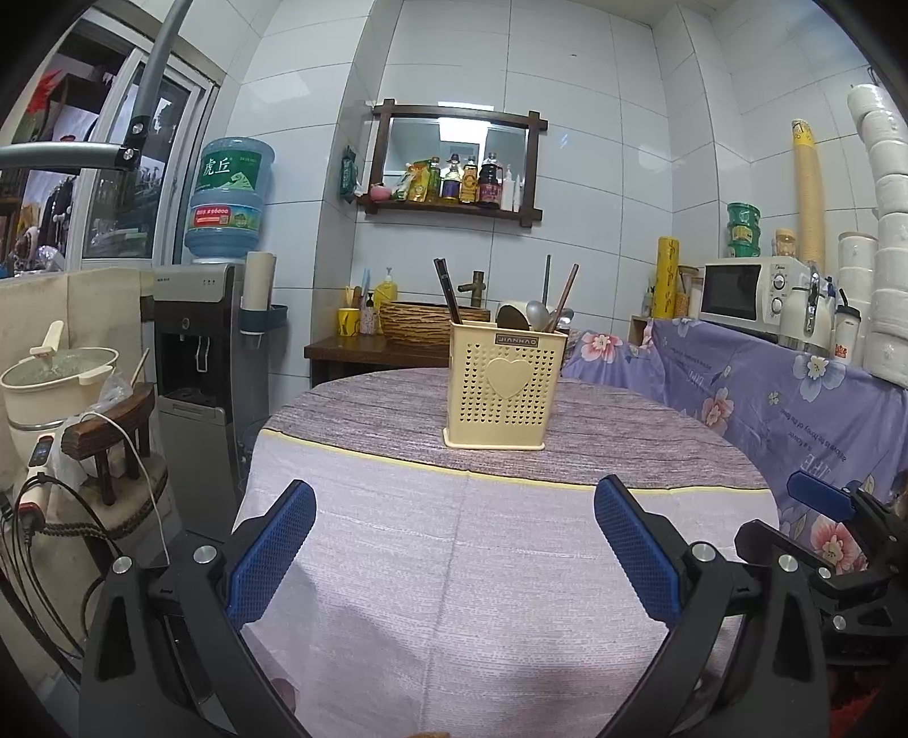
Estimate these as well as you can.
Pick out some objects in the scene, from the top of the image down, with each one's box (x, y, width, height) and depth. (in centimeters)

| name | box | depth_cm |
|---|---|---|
| blue water jug | [184, 137, 91, 124] | 75.1 |
| toilet paper roll | [242, 251, 34, 60] | 81.4 |
| metal ladle | [526, 300, 25, 32] | 43.9 |
| brown wicker basket | [380, 301, 110, 45] | 105.2 |
| yellow cup | [337, 308, 23, 29] | 127.4 |
| beige plastic utensil holder | [444, 321, 122, 129] | 41.6 |

